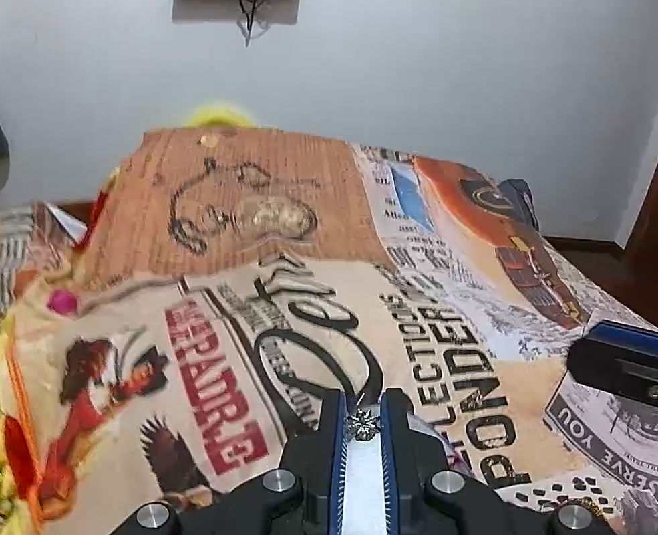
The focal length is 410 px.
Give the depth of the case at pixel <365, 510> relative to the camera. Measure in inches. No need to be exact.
Maybe 8 in.
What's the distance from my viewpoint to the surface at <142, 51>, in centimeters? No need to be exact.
Close to 115 cm.
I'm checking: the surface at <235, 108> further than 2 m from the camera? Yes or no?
no
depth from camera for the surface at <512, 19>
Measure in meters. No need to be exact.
Its depth is about 1.27 m.
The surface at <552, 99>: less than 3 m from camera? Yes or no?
yes
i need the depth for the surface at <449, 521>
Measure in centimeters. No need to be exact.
Maybe 6 cm.
